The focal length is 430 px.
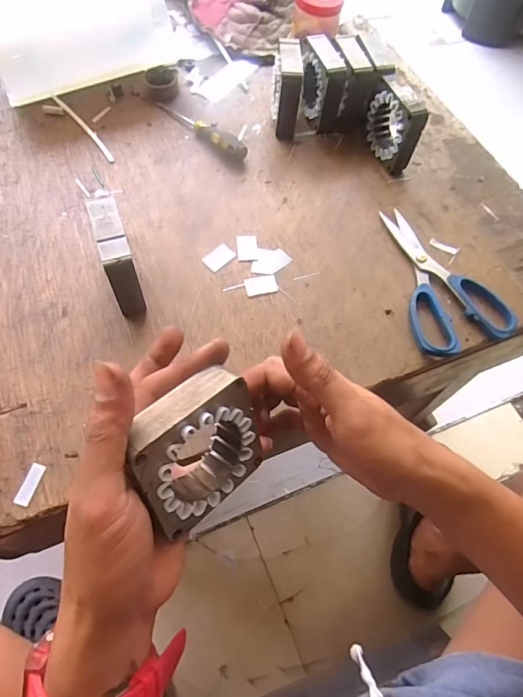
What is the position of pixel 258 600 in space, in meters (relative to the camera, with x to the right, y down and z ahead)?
(-0.006, 0.424, 0.727)

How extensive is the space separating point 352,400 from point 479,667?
0.32m

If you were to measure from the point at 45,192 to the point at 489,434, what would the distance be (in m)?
0.89

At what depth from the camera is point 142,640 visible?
0.755ft

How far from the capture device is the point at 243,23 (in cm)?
59.9

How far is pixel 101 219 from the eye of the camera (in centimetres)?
34.6

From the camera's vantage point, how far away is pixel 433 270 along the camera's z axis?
1.419 ft

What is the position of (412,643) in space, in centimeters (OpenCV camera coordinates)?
(18.0, 35.3, 51.6)

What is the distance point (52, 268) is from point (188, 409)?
0.28 meters

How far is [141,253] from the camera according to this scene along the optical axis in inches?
16.88

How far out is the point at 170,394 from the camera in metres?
0.23

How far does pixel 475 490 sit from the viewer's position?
0.859 feet

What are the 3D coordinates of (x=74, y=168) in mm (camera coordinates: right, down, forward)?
(-205, -197, 474)

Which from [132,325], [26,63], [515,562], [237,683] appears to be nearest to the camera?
[515,562]

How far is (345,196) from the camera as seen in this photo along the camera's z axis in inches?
19.07

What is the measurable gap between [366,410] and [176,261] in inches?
10.35

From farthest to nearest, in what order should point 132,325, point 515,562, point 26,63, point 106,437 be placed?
point 26,63, point 132,325, point 515,562, point 106,437

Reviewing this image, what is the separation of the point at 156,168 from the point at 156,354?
29.1 cm

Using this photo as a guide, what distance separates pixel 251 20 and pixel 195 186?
31.1cm

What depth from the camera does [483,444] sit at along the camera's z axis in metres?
0.88

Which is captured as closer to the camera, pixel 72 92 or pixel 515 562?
pixel 515 562

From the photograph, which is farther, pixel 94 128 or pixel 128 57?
pixel 128 57

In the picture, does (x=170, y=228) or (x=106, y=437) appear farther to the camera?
(x=170, y=228)
